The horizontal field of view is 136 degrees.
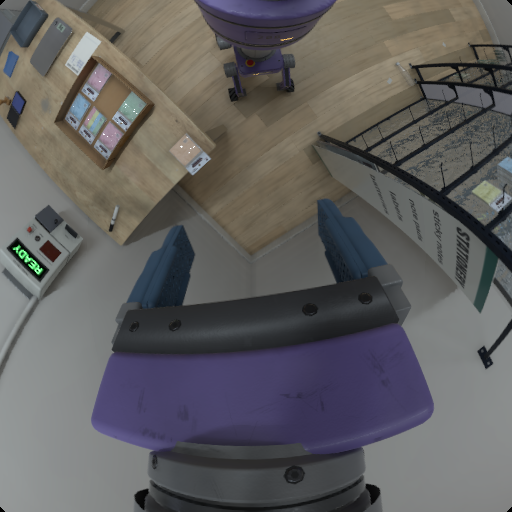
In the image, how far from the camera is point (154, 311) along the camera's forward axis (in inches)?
2.80

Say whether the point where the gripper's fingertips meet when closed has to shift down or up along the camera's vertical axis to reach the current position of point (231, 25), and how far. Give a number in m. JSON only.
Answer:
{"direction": "up", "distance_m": 0.491}

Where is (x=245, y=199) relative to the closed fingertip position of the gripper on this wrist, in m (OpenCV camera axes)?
(-0.079, -0.422, 1.497)

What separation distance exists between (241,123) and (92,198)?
1071 millimetres

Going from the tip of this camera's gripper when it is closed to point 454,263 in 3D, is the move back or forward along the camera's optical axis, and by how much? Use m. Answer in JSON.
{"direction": "forward", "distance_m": 0.321}

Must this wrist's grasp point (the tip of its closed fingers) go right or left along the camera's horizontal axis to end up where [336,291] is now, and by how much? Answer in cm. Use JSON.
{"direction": "right", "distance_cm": 2.8}

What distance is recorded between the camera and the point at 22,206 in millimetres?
455

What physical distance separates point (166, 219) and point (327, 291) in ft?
4.360

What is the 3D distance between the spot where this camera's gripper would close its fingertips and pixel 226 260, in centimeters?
146.8

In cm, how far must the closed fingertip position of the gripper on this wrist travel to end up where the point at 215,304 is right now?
9.1

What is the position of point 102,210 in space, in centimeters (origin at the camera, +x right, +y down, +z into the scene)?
(-62.9, -18.6, 71.6)

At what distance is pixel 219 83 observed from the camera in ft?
3.612

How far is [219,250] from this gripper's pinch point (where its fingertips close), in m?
1.467

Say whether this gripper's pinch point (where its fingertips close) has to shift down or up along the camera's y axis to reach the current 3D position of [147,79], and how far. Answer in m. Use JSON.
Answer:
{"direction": "up", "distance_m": 0.526}

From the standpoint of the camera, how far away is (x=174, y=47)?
0.892 meters

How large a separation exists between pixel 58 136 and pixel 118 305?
2.401 ft

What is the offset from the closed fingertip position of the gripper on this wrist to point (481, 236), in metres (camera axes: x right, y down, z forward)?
(0.494, -0.023, 0.131)

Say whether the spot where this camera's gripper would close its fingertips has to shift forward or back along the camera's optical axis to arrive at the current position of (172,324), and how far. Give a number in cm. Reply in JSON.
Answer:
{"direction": "back", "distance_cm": 8.7}

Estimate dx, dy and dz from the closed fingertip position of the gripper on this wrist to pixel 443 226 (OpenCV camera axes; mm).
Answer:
(541, -65, 298)

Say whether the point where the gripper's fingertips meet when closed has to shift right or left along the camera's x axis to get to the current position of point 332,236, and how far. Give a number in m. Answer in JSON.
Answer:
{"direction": "right", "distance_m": 0.043}
